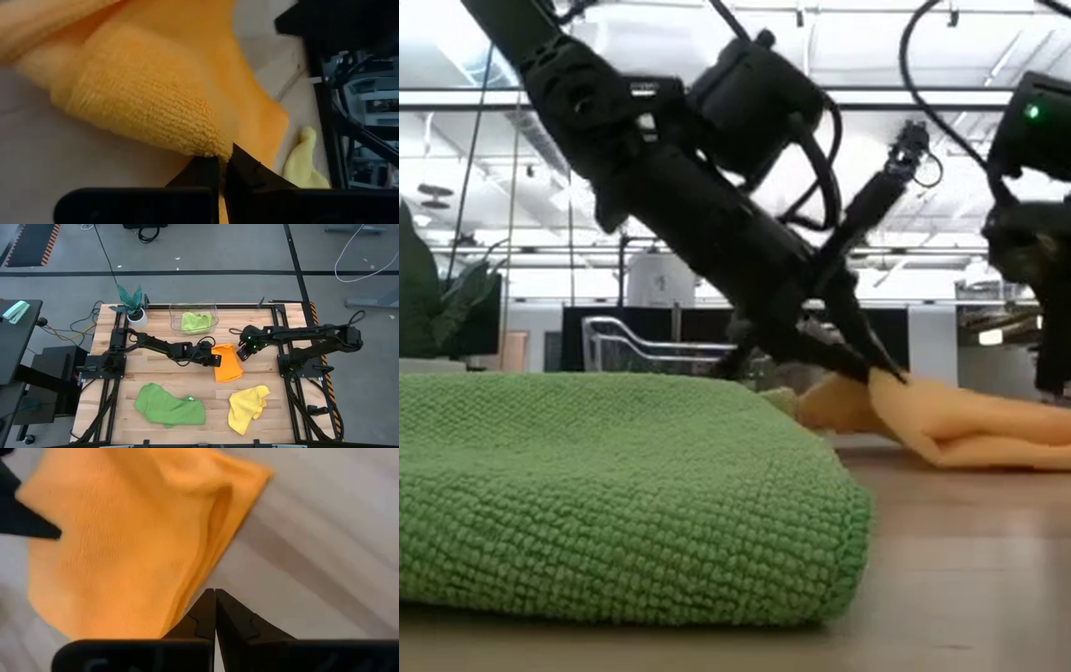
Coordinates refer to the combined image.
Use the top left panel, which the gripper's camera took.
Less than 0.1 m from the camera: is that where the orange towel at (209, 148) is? Yes
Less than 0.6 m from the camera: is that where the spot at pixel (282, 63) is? Yes
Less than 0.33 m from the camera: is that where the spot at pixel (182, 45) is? Yes
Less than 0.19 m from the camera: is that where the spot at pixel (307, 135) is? No
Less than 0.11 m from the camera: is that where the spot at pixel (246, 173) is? Yes
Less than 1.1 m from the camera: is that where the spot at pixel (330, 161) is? Yes
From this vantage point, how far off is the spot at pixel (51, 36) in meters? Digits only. 0.090
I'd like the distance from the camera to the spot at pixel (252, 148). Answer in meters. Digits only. 0.199
